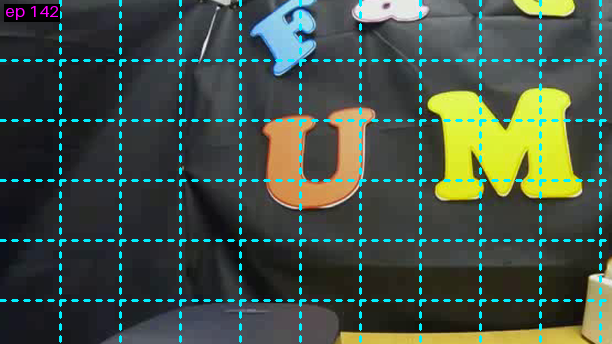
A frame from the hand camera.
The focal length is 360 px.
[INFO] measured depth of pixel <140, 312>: 0.858 metres.
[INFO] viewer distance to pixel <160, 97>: 1.043 metres.
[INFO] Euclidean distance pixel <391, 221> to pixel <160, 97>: 0.826 metres.
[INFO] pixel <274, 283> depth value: 0.867 metres.
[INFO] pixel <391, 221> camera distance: 0.776 metres.
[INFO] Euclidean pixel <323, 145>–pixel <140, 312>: 0.741 metres.
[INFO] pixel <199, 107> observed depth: 1.110 metres.
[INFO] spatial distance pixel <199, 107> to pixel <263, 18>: 0.429 metres.
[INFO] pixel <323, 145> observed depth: 0.921 metres.
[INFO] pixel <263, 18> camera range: 1.154 metres.
